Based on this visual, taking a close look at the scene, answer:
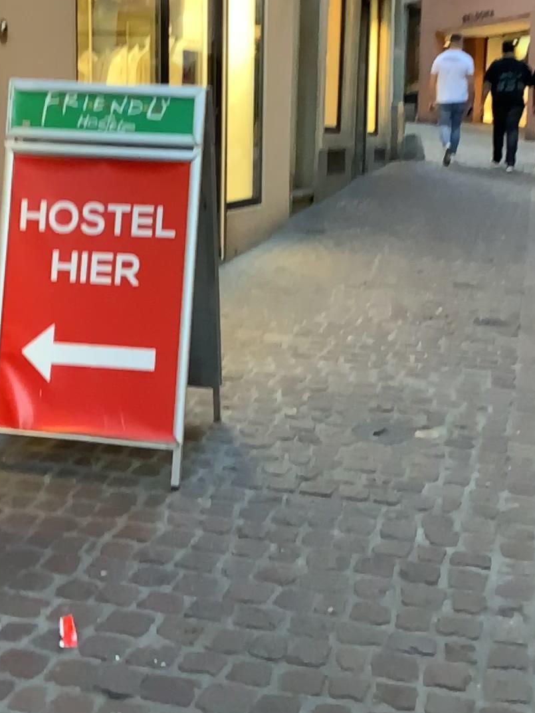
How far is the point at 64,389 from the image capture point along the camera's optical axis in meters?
3.24

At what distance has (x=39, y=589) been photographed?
2.51 m

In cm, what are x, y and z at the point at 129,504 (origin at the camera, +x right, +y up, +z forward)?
(-38, -41, 300)

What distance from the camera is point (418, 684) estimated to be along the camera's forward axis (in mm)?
2177

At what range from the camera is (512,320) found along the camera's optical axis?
496 cm

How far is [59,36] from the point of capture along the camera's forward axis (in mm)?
3879

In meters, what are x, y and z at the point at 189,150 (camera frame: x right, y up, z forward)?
(-0.24, 0.61, 3.14)

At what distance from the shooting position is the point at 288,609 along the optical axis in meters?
2.45

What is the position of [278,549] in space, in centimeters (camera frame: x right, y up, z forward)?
(3, -48, 275)

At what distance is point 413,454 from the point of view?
3.39 meters

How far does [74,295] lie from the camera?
3219 millimetres

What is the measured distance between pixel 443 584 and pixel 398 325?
2.39 m

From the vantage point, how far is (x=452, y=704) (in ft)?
6.94

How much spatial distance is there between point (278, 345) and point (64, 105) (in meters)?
1.65
